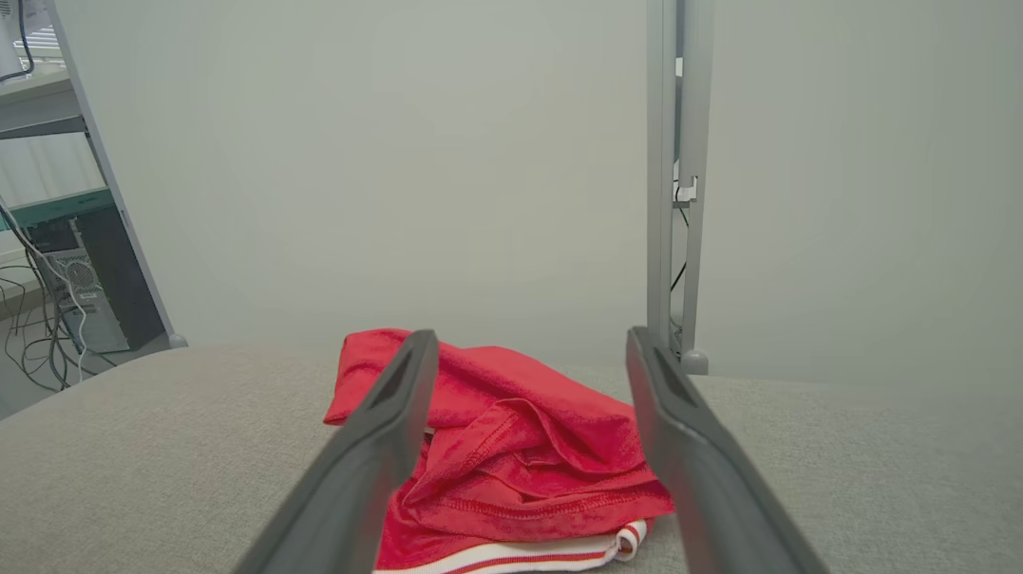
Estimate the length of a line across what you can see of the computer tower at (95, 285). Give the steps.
Physical span: about 36.5 cm
Endpoints: (69, 216), (121, 350)
Span in the image = sqrt((121 - 69)^2 + (350 - 216)^2) = 144 px
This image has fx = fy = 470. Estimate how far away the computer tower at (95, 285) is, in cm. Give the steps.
Distance = focal length * physical span / span in the image = 470 * 36.5 / 144 = 119.1 cm
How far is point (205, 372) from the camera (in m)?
0.505
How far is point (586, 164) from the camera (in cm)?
64.5
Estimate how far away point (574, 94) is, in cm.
62.0
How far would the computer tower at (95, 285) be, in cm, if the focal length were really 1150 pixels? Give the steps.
Distance = focal length * physical span / span in the image = 1150 * 36.5 / 144 = 291.5 cm
